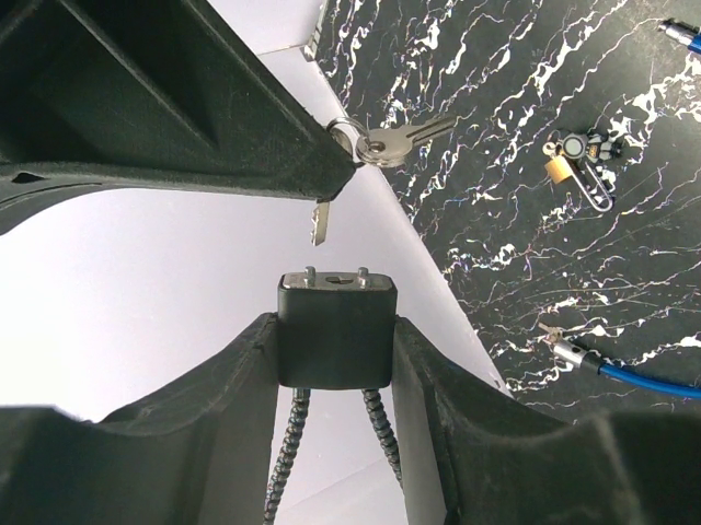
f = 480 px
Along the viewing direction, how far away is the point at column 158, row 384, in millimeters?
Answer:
roughly 694 millimeters
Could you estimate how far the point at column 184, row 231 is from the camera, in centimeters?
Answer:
roughly 78.8 centimeters
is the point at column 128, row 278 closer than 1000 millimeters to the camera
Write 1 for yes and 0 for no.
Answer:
1
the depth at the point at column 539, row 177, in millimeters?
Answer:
roughly 582 millimeters
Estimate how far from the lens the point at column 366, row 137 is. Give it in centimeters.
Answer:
roughly 12.5 centimeters
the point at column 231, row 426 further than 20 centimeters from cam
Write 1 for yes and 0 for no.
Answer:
0
